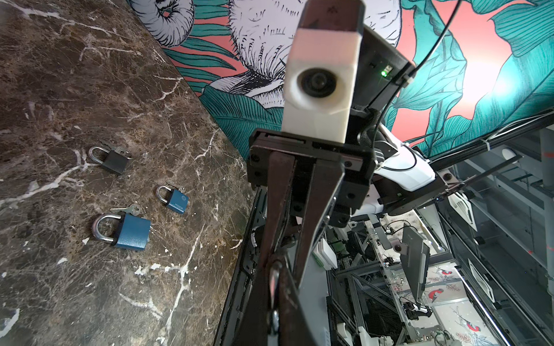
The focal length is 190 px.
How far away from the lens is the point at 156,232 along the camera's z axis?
33.4 cm

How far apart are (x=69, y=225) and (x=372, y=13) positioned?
755 mm

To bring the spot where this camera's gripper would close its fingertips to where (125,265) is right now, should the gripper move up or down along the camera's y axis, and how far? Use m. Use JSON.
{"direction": "down", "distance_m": 0.082}

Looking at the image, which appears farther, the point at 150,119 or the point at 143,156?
the point at 150,119

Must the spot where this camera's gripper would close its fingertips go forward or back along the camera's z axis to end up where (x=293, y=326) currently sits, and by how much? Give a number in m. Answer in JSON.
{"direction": "back", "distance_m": 0.034}

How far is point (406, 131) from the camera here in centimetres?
66.9

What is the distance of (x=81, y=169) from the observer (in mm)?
282

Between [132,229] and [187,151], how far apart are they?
8.84 inches

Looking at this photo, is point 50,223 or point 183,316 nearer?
point 50,223

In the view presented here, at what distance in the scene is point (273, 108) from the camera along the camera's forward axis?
2.246 feet

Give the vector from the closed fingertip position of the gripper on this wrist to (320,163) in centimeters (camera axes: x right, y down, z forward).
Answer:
(3.6, -5.3, 4.5)

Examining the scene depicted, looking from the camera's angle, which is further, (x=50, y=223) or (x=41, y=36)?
(x=41, y=36)

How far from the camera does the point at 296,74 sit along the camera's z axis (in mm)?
102

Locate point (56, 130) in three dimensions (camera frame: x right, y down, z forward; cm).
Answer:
(-30.5, -4.8, 27.5)

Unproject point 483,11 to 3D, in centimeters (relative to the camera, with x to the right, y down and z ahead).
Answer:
(54.2, -37.0, 49.4)

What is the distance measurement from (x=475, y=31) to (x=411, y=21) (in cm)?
16.9

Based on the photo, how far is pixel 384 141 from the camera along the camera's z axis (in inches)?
10.16

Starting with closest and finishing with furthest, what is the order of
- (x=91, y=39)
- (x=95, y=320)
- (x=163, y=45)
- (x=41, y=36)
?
(x=95, y=320), (x=41, y=36), (x=91, y=39), (x=163, y=45)

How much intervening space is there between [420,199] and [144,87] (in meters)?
0.62

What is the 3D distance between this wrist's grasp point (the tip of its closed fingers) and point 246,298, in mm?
416

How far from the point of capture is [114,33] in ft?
1.45

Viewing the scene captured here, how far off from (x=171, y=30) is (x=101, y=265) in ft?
2.09

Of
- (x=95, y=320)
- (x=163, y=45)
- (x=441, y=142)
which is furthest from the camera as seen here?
(x=441, y=142)

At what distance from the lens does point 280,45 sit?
1.949 ft

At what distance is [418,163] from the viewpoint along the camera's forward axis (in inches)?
12.79

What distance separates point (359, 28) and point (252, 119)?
0.64 meters

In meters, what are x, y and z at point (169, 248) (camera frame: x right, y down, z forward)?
(-0.179, 0.134, 0.342)
